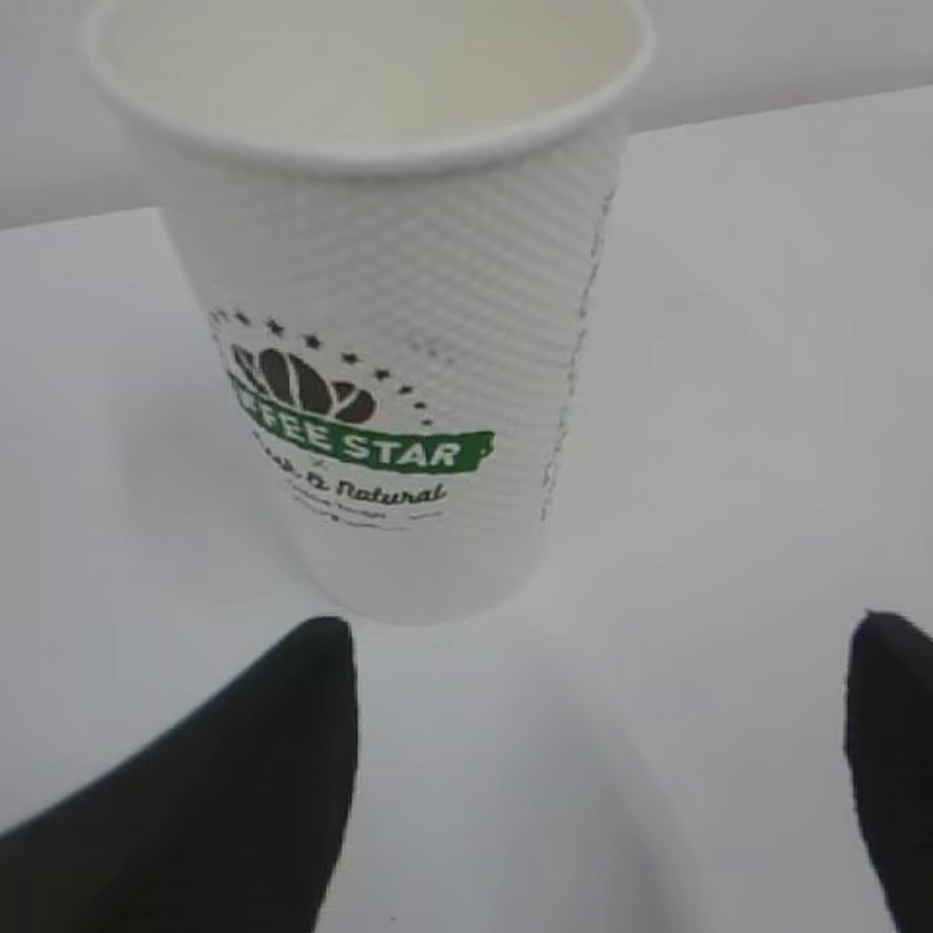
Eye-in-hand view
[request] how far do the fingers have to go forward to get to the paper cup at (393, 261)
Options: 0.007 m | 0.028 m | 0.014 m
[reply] 0.028 m
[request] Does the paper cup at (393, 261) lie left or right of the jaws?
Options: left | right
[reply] left
